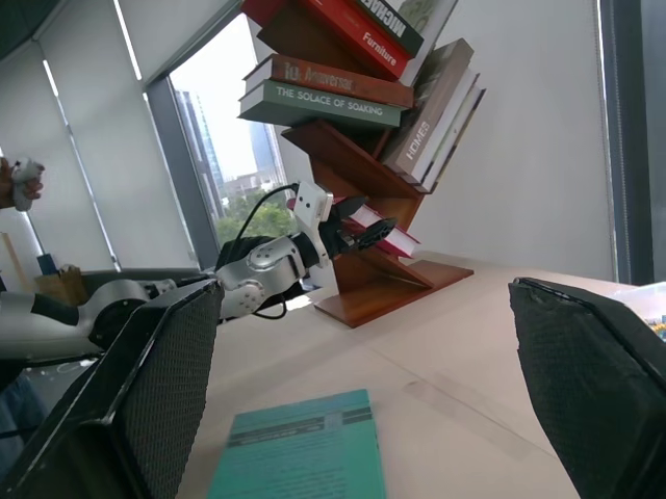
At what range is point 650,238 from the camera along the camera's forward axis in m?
0.753

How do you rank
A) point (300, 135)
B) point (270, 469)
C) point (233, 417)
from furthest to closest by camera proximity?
point (300, 135)
point (233, 417)
point (270, 469)

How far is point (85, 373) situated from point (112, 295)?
41.2 centimetres

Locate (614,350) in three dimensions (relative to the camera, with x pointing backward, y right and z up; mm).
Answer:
(-65, 46, -16)

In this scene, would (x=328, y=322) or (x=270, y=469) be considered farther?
(x=328, y=322)

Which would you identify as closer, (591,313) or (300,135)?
(591,313)

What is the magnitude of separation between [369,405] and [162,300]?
15.34 inches

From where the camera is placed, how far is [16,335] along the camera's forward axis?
38.4cm

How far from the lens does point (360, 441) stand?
1.265 ft

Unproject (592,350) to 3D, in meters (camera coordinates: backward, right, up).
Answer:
(-0.069, 0.045, -0.017)

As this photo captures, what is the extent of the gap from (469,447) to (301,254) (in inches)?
10.95

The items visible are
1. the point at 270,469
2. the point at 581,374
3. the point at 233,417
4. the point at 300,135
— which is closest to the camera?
the point at 581,374

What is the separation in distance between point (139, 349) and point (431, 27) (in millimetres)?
757

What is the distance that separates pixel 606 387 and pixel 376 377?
0.478 m

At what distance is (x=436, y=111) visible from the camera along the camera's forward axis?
0.698 m

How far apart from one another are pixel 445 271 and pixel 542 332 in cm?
75.7

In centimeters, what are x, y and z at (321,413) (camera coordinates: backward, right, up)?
(-44.1, -0.9, -17.6)

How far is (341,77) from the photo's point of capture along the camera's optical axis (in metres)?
0.596

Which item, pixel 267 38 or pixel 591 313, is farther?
pixel 267 38

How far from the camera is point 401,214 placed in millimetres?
755

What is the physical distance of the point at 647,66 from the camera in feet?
2.410

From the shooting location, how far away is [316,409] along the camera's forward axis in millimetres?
448

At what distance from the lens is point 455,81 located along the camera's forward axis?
712 mm
